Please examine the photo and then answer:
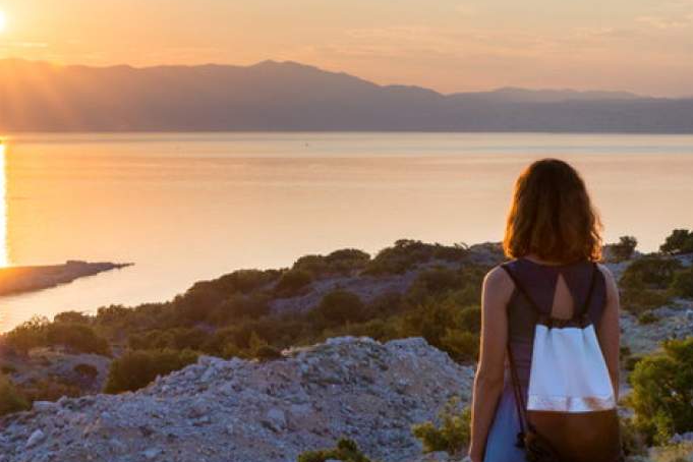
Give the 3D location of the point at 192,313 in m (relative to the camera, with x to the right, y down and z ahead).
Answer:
(-6.31, 3.41, 41.03)

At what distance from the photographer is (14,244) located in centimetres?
7456

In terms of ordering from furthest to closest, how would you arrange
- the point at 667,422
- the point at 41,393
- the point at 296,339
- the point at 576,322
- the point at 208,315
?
the point at 208,315, the point at 296,339, the point at 41,393, the point at 667,422, the point at 576,322

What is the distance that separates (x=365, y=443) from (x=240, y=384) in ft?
8.72

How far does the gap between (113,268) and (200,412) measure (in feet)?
157

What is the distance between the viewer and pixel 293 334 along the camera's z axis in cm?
3451

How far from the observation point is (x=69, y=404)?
61.8 feet

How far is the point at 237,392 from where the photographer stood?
60.5 feet

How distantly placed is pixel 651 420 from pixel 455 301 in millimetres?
18495

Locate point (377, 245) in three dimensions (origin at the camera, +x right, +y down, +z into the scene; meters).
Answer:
(2.14, 1.05, 71.50)

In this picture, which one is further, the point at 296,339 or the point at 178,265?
the point at 178,265

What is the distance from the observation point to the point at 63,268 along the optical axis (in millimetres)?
62791

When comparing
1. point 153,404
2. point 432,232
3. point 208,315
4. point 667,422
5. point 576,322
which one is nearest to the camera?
point 576,322

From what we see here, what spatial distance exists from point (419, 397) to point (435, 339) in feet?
20.6

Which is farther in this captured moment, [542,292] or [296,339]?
[296,339]

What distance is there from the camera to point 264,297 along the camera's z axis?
4153 centimetres

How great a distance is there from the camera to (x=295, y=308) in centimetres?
3957

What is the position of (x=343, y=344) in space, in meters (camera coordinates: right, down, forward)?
(-0.07, 2.41, 21.41)

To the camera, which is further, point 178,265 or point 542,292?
point 178,265

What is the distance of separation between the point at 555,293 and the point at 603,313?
0.25 m

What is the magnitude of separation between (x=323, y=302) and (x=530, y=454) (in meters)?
33.0

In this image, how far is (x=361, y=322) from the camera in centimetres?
3562

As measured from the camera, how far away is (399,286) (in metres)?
41.4
